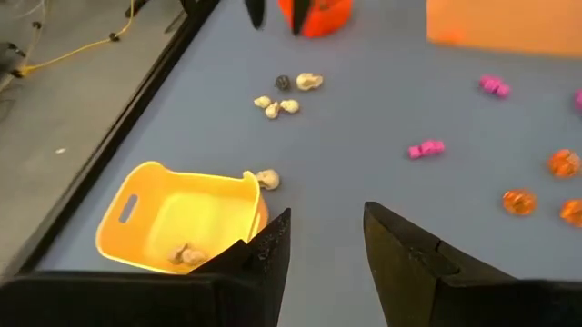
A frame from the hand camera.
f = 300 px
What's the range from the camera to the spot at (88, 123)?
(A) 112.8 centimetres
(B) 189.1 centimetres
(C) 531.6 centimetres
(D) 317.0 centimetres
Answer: B
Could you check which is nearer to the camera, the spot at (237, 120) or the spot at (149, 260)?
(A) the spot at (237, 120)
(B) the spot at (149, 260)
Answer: B
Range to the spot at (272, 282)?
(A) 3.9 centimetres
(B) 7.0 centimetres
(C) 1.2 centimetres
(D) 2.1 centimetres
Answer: B
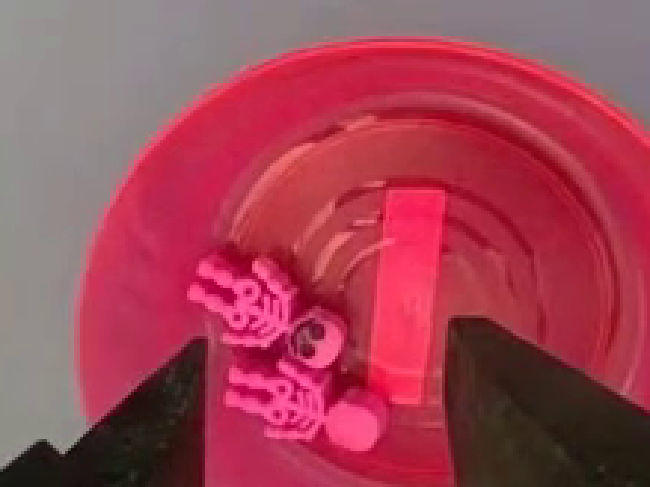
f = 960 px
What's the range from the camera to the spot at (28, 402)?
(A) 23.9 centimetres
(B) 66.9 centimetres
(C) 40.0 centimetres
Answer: A
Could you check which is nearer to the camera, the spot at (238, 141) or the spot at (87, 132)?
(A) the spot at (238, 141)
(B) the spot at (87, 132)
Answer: A
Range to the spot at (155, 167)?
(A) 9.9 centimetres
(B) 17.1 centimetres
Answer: B
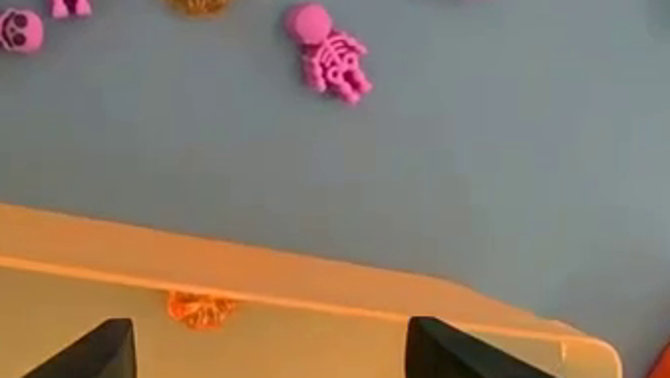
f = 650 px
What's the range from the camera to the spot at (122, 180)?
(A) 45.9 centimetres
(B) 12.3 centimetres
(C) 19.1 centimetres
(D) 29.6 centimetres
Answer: C
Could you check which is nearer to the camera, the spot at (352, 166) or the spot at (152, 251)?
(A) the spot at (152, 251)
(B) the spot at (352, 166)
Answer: A
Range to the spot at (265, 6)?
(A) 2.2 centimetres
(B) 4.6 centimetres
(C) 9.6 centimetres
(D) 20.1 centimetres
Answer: D
